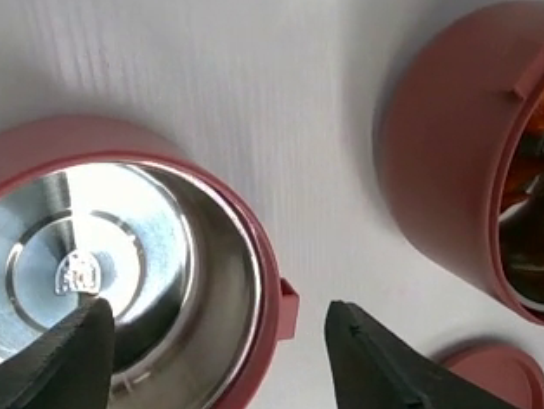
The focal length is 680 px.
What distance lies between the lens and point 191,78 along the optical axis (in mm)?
297

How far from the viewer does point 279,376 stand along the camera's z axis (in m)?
0.374

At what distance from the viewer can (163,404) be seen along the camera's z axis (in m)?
0.296

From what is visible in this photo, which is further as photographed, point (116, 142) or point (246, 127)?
point (246, 127)

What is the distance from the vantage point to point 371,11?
1.075ft

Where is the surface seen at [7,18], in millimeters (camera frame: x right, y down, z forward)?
(-102, -72, 257)

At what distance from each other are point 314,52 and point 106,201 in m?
0.119

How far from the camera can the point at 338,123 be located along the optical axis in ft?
1.112

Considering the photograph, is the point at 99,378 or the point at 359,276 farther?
the point at 359,276

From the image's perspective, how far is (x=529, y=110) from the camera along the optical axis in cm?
26.2

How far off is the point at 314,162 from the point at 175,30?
0.097 metres

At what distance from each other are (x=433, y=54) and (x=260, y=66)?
3.23 inches

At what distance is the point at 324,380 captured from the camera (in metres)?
0.390

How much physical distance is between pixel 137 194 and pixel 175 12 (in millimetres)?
80

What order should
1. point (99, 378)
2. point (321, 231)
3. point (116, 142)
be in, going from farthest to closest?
point (321, 231) > point (116, 142) > point (99, 378)

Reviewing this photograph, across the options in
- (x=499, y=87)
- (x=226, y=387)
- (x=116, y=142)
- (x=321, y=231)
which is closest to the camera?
(x=116, y=142)

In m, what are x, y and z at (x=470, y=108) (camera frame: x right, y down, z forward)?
(0.081, -0.039, 0.284)

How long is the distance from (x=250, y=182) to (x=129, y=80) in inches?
3.06

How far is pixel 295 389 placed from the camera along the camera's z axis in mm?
382

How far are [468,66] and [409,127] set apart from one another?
0.134ft

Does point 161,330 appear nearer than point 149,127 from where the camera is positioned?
No

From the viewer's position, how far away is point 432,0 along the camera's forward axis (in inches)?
13.43

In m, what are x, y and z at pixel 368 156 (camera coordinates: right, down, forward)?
(0.049, -0.024, 0.353)
